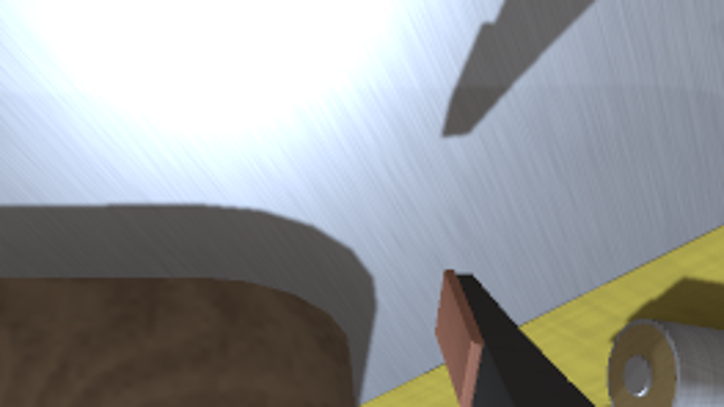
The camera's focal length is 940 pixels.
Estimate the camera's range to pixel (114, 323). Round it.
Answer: about 20 centimetres
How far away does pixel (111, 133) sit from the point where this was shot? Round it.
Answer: about 17 centimetres
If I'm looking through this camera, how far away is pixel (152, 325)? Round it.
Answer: about 20 centimetres
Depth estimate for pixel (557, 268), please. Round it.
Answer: about 22 centimetres
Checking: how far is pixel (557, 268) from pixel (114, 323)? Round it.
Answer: about 10 centimetres
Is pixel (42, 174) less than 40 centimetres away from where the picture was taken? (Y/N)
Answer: Y
